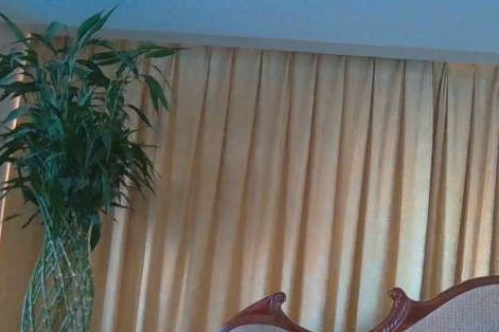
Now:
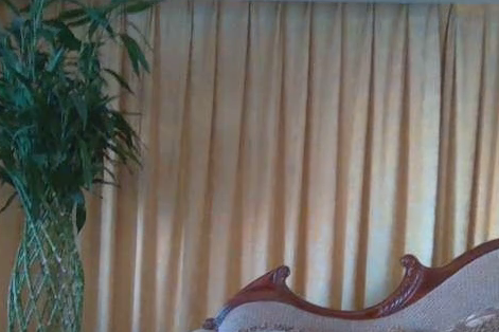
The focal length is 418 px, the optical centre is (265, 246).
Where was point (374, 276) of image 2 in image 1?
[365, 307]
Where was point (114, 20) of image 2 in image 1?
[139, 63]
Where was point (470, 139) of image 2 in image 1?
[459, 184]
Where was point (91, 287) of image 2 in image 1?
[99, 302]
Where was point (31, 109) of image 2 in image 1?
[61, 138]
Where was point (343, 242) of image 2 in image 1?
[338, 274]
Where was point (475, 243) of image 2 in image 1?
[461, 281]
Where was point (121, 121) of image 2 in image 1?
[139, 151]
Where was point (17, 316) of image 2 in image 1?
[30, 325]
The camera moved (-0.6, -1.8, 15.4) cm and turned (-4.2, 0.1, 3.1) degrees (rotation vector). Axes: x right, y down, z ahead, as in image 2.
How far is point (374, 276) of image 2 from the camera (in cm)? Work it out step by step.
In image 1: (365, 307)
Lens distortion: small
Without the rotation = (365, 307) rotated by (4.2, -0.1, -3.1) degrees = (366, 271)
Shift in x = 366 - 374 = -8 px, too small to triangulate
Depth by eye ≈ 235.3 cm
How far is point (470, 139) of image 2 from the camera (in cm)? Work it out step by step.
In image 1: (459, 184)
Lens distortion: small
Without the rotation = (459, 184) rotated by (4.2, -0.1, -3.1) degrees = (456, 142)
Shift in x = 456 - 470 = -14 px
Pixels from centre = 456 - 265 = 191 px
Depth = (focal length * move right - pixels from centre * move ahead) / shift = (418 * (-0.6) - 191 * 15.4) / (-14) = (-250.8 - 2941.4) / (-14) = -3192.2 / (-14) = 228.0 cm
